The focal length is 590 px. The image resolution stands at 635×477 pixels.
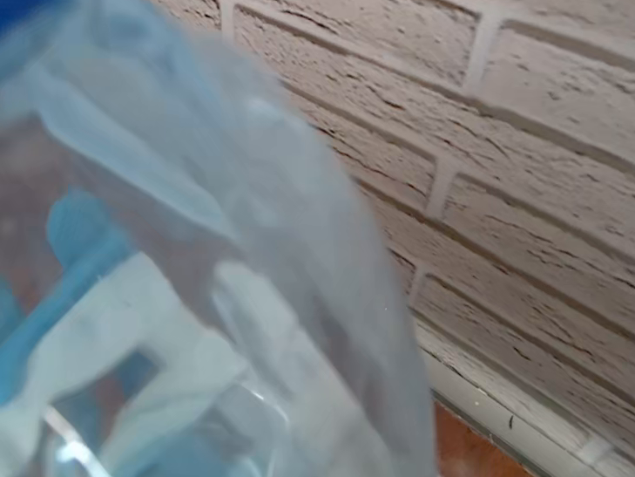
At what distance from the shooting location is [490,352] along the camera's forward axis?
445 millimetres

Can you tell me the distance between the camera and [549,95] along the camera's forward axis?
309 millimetres

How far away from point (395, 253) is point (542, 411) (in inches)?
5.33

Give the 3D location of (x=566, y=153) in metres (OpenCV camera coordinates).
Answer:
(0.112, -0.039, 0.322)

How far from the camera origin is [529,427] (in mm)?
455

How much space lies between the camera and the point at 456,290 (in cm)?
42.9

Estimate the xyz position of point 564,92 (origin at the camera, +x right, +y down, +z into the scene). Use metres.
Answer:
(0.105, -0.062, 0.303)

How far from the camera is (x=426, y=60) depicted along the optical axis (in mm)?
334

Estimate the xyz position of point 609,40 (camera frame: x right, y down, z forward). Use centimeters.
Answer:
(11.3, -7.6, 28.0)

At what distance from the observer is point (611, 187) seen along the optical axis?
0.32m

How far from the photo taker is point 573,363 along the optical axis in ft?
1.33

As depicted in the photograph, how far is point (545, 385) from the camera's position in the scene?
0.43 metres

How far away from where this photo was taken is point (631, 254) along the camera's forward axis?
33.5 cm
